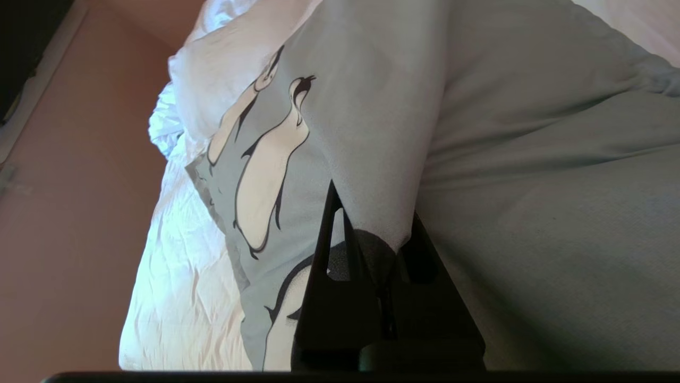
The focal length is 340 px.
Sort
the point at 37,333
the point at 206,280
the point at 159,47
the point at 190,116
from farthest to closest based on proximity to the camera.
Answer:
the point at 159,47 → the point at 37,333 → the point at 190,116 → the point at 206,280

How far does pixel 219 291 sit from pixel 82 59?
7.095ft

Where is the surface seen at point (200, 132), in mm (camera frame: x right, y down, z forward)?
(-543, -235, 1325)

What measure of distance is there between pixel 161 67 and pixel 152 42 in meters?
0.233

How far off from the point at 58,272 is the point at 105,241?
268 millimetres

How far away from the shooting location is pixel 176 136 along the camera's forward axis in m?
1.573

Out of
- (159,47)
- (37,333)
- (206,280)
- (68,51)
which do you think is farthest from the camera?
(159,47)

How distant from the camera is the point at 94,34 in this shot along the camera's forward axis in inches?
90.76

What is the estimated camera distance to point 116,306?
1.965 metres

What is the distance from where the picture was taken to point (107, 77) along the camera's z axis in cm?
229.6

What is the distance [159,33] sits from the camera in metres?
2.616

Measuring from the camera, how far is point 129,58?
2450 mm

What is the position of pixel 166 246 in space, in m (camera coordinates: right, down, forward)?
(-0.651, 0.195, 1.281)

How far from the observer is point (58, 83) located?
2.075 metres

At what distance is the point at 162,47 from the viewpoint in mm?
2677

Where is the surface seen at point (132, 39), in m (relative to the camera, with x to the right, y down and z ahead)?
(-1.529, -1.125, 2.500)

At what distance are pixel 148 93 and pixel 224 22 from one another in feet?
4.969

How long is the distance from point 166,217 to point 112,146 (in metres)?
1.193

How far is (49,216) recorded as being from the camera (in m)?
1.862

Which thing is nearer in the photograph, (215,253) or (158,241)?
(215,253)

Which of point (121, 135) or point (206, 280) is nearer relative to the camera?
point (206, 280)

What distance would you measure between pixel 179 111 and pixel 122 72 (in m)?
1.455

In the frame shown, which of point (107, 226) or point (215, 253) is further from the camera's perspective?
point (107, 226)
